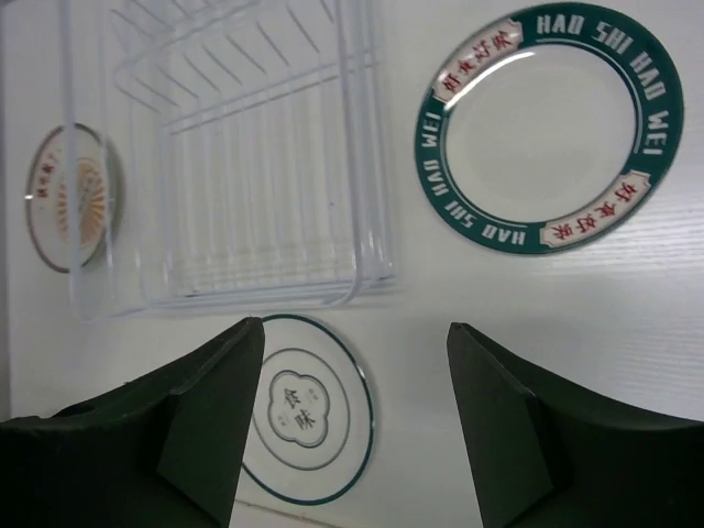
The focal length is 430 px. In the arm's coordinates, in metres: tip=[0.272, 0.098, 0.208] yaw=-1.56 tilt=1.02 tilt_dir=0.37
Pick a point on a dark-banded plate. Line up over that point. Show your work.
Dark-banded plate: at (548, 128)
Where the gripper would land: (491, 312)
Offset right in the picture ≈ 0.046 m
Offset up in the picture ≈ 0.138 m
Picture right, in the arm's axes = (cos(yaw), sin(yaw)) = (cos(-1.56), sin(-1.56)) = (0.011, -1.000)
Picture up, in the arm's axes = (-sin(yaw), cos(yaw)) = (1.000, 0.011)
Move = offset right * picture right + offset up * picture up = 0.046 * (0.011, -1.000) + 0.138 * (1.000, 0.011) = (0.139, -0.044) m
New position = tip + move = (0.272, 0.098) + (0.139, -0.044) = (0.411, 0.054) m
Distance to move = sqrt(0.139^2 + (-0.044)^2) = 0.146 m
Already lined up (within 0.02 m)? 0.146 >= 0.02, so no
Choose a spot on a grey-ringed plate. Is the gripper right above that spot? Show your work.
Grey-ringed plate: at (303, 424)
Where the gripper would land: (491, 312)
Offset right in the picture ≈ -0.179 m
Offset up in the picture ≈ -0.109 m
Picture right, in the arm's axes = (cos(yaw), sin(yaw)) = (cos(-1.56), sin(-1.56)) = (0.011, -1.000)
Picture up, in the arm's axes = (-sin(yaw), cos(yaw)) = (1.000, 0.011)
Move = offset right * picture right + offset up * picture up = -0.179 * (0.011, -1.000) + (-0.109) * (1.000, 0.011) = (-0.111, 0.178) m
New position = tip + move = (0.272, 0.098) + (-0.111, 0.178) = (0.161, 0.276) m
Distance to move = sqrt((-0.111)^2 + 0.178^2) = 0.210 m
Lined up (within 0.02 m)? 0.210 >= 0.02, so no
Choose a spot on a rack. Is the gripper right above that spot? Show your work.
Rack: at (370, 165)
Where the gripper would land: (491, 312)
Offset right in the picture ≈ -0.102 m
Offset up in the picture ≈ 0.130 m
Picture right, in the arm's axes = (cos(yaw), sin(yaw)) = (cos(-1.56), sin(-1.56)) = (0.011, -1.000)
Picture up, in the arm's axes = (-sin(yaw), cos(yaw)) = (1.000, 0.011)
Move = offset right * picture right + offset up * picture up = -0.102 * (0.011, -1.000) + 0.130 * (1.000, 0.011) = (0.129, 0.103) m
New position = tip + move = (0.272, 0.098) + (0.129, 0.103) = (0.401, 0.201) m
Distance to move = sqrt(0.129^2 + 0.103^2) = 0.165 m
Lined up (within 0.02 m)? 0.165 >= 0.02, so no
